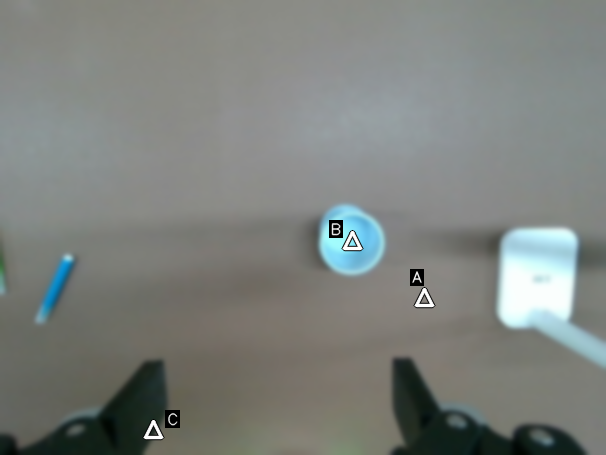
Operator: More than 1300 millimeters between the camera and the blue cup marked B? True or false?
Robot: false
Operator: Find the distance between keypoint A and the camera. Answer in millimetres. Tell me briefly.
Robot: Approximately 648 millimeters.
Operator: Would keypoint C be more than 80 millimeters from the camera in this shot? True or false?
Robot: true
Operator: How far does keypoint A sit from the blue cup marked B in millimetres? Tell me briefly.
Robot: Around 159 millimeters.
